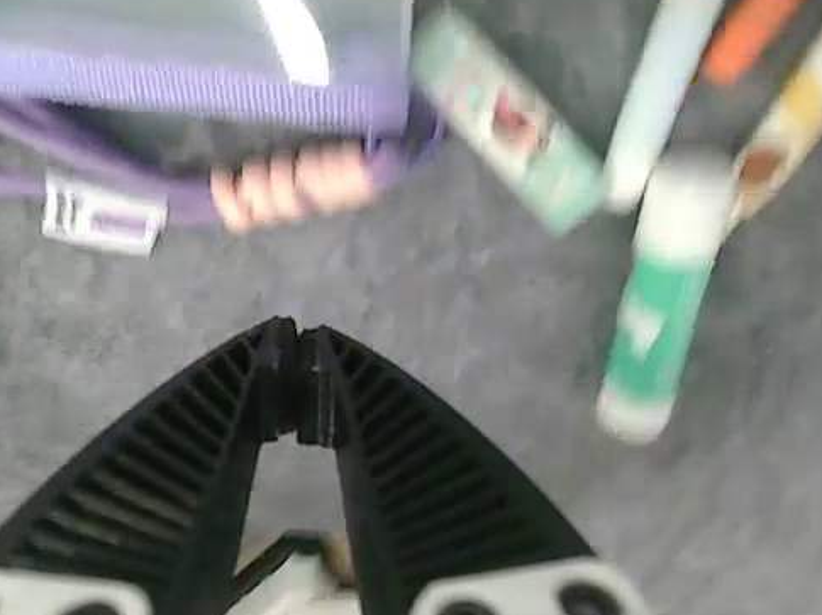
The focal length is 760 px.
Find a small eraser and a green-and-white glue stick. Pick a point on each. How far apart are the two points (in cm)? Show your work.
Small eraser: pixel (487, 100), depth ≈ 18.1 cm
Green-and-white glue stick: pixel (690, 187), depth ≈ 18.8 cm
Gap across the image ≈ 5.5 cm
Depth gap = 18.8 - 18.1 = 0.7 cm
Distance = √(gap across the image² + depth gap²) = √(5.5² + 0.7²) = 5.5 cm
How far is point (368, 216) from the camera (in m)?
0.206
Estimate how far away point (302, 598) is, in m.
0.264
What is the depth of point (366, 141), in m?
0.196
